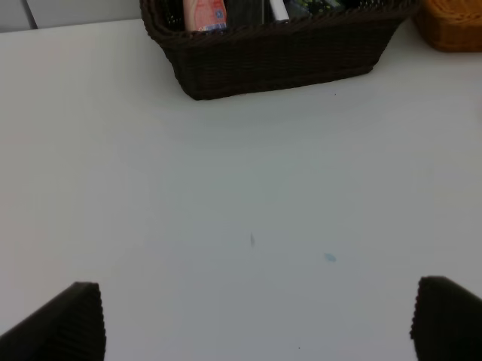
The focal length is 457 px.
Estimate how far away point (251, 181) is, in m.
0.435
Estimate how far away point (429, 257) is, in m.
0.386
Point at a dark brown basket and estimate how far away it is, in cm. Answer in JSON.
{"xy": [279, 60], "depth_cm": 47.1}
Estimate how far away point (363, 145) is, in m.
0.460
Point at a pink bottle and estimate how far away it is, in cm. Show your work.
Pixel: (205, 14)
Edges: (184, 16), (226, 16)
Span in the image = 226 - 184 = 42 px
True span ≈ 4.6 cm
Distance from the camera = focal length × true span / span in the image = 457 × 4.6 / 42 = 50.1 cm
